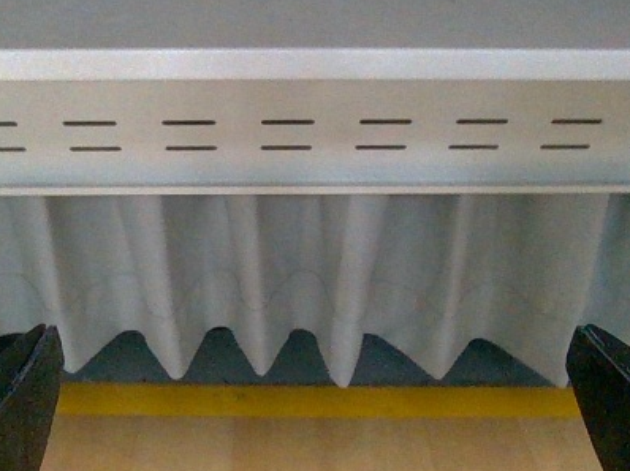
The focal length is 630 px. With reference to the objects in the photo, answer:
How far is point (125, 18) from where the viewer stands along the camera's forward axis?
0.400 metres

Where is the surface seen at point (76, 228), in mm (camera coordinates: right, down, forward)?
(-268, -8, 688)

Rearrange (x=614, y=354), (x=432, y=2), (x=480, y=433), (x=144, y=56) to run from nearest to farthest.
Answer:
(x=614, y=354)
(x=144, y=56)
(x=432, y=2)
(x=480, y=433)

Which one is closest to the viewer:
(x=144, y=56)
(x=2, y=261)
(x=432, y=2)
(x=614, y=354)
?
(x=614, y=354)

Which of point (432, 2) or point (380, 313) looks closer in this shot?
point (432, 2)

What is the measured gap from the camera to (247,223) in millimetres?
659

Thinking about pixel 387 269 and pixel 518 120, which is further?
pixel 387 269

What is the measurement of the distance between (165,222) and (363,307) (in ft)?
0.817

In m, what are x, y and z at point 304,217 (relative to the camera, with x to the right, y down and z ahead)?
(-0.012, -0.020, 0.674)

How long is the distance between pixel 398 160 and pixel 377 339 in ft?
1.006

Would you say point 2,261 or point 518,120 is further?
point 2,261

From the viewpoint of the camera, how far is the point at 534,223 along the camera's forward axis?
0.726m

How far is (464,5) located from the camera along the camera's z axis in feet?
1.463

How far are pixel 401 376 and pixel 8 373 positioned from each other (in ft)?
2.622

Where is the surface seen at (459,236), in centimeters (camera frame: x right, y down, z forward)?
(15.4, 0.0, 70.1)

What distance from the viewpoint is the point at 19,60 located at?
359 mm

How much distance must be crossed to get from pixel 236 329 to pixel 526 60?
47.3 centimetres

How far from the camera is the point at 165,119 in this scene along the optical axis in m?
0.531

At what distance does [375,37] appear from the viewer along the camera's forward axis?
1.325ft

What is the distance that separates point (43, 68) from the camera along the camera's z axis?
0.363m

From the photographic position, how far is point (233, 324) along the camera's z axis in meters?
0.763

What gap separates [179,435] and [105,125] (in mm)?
416
